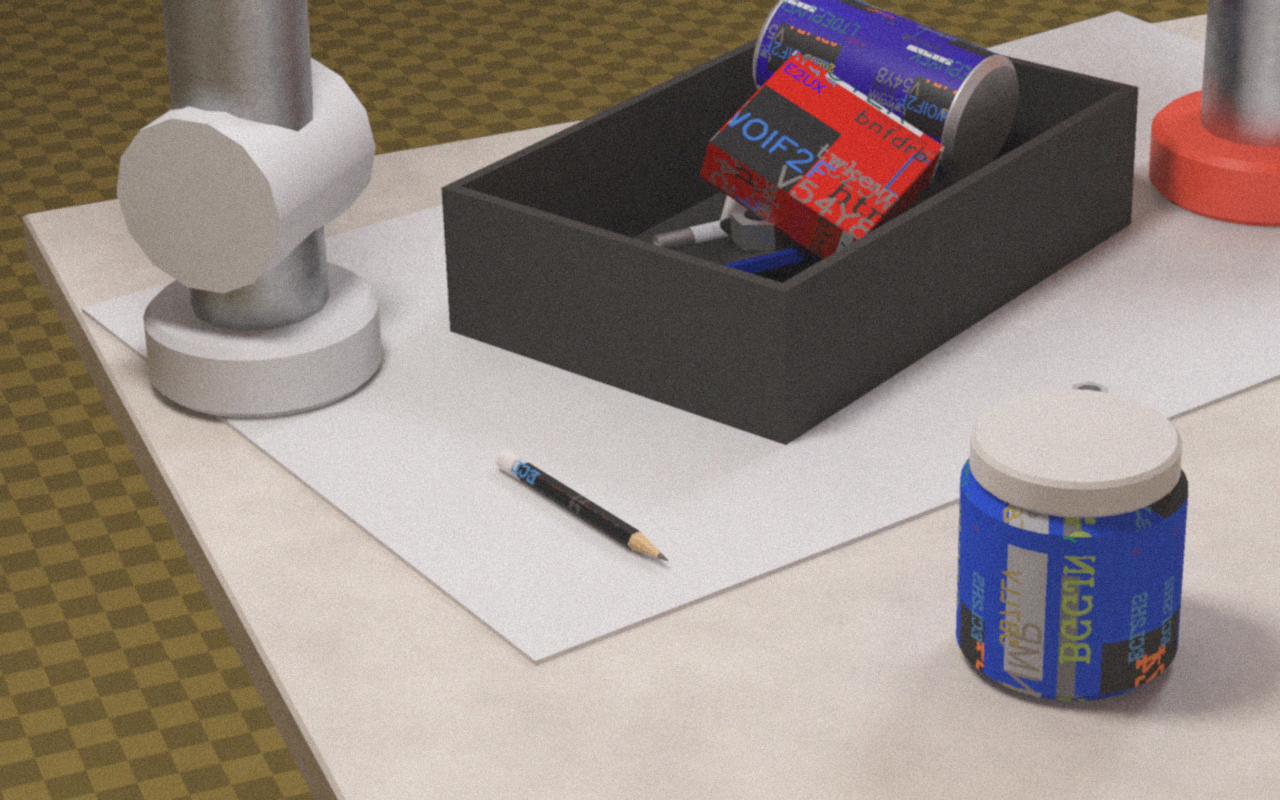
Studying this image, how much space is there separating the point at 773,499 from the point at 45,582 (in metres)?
1.579

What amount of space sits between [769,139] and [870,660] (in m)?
0.317

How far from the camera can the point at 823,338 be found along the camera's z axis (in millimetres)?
1299

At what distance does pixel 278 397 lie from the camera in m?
1.328

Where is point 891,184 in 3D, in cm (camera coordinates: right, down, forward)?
(11.7, -10.0, 136.2)

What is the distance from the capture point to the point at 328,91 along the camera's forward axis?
4.383 feet

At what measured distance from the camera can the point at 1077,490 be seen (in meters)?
1.069

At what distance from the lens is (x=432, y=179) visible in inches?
62.53

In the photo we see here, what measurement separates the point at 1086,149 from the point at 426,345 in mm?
339

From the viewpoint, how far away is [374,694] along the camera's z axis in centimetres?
113.0

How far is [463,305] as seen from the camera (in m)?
1.399

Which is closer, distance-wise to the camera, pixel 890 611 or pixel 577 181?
pixel 890 611

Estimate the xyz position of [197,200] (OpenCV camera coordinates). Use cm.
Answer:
(-19.6, -8.8, 129.7)

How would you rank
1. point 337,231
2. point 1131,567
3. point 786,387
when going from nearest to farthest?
point 1131,567 → point 786,387 → point 337,231

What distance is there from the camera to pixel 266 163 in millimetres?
1281

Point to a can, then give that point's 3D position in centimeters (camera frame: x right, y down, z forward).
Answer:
[901, 73], at (12.8, -16.0, 143.4)

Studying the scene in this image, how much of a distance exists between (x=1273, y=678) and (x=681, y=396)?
0.322 metres

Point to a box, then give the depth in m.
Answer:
[819, 158], 1.364 m

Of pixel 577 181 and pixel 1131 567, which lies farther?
pixel 577 181
